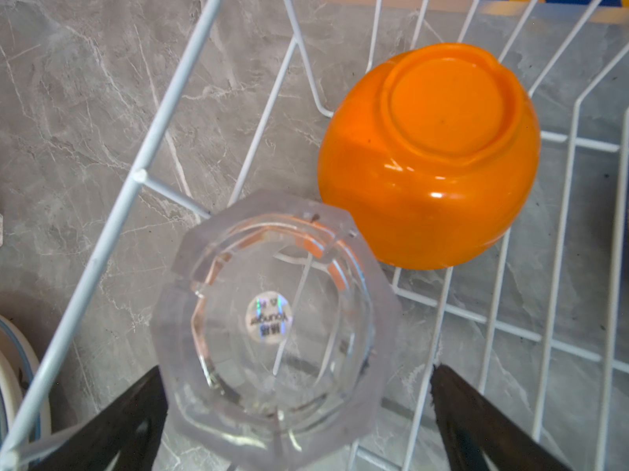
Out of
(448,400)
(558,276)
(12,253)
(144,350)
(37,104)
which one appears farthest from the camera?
(37,104)

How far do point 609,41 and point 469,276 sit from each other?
0.194 meters

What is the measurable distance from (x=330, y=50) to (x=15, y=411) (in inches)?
12.48

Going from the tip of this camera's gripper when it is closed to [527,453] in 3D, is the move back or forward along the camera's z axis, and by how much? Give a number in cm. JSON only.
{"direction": "back", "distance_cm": 3.3}

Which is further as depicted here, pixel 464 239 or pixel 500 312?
pixel 500 312

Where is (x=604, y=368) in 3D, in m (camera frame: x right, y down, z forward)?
(0.154, 0.066, 0.152)

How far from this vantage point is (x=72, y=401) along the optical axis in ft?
0.594

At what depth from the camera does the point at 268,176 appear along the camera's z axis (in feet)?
0.669

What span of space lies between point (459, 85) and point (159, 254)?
0.214m

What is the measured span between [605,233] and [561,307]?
0.171ft

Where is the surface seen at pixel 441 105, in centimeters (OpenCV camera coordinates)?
(5.4, -5.2, 11.5)

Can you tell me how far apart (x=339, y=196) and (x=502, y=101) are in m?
0.079

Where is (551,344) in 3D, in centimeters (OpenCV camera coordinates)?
(13.5, 5.8, 16.1)

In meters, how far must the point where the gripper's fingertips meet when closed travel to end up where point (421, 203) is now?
0.087

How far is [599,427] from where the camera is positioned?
0.495ft

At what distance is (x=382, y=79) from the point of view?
124 mm

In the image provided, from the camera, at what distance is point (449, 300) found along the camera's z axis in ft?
0.565

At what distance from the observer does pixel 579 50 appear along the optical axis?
0.201 meters

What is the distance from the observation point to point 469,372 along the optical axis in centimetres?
16.2

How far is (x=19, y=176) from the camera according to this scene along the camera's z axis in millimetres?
231

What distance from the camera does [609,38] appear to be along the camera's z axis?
0.659ft

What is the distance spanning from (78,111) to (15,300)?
0.549ft

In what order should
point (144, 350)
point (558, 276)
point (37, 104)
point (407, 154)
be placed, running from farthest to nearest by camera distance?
point (37, 104) > point (144, 350) > point (558, 276) > point (407, 154)

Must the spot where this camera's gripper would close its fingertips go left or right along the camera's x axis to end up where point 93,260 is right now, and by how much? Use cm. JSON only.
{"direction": "left", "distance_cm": 6.2}

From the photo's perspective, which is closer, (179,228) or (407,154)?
(407,154)

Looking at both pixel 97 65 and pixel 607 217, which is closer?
pixel 607 217

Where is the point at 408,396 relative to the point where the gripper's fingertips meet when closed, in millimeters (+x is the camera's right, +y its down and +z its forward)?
(62, 41, 67)
